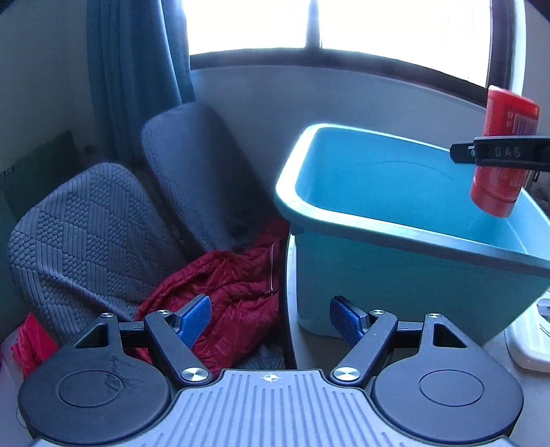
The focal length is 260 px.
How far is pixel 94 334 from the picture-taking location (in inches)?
2.92

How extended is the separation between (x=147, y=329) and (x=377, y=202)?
13.24 inches

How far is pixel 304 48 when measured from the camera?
0.69 m

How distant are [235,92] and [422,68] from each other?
25.40 inches

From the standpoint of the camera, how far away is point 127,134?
71.9 centimetres

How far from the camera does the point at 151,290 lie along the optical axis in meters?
0.57

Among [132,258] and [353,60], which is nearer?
[132,258]

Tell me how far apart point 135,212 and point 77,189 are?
0.493 ft

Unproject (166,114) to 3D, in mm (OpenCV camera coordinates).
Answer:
(-284, -331, 591)

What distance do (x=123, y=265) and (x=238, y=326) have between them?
28.6 cm

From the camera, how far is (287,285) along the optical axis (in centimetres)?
33.8

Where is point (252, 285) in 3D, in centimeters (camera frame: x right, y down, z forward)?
(-5.1, 11.3, 62.5)

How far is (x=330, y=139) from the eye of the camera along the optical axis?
0.31 metres

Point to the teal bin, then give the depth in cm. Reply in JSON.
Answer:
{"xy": [395, 237], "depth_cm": 14.5}

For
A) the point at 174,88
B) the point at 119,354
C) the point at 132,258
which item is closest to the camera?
the point at 119,354

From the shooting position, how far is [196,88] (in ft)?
2.51

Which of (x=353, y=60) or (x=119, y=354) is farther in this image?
(x=353, y=60)

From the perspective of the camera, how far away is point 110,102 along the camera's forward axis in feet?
2.10
